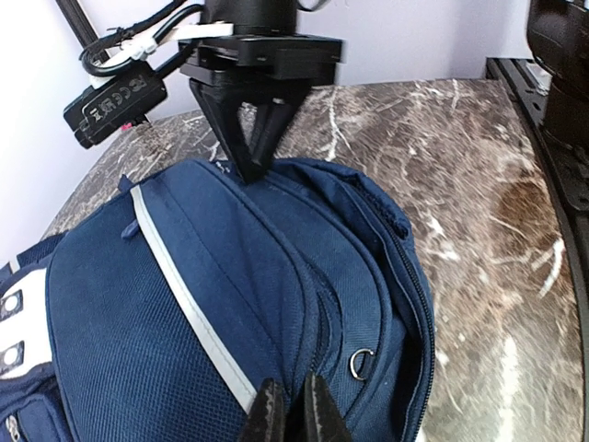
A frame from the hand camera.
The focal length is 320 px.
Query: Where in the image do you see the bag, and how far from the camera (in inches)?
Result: (184, 304), 5.5 inches
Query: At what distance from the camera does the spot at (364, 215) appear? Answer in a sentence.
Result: The estimated depth of the spot at (364, 215) from the camera is 6.5 inches.
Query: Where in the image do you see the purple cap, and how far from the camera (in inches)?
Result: I don't see a purple cap.
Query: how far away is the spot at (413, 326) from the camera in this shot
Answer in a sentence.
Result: From the lens, the spot at (413, 326) is about 5.0 inches away.
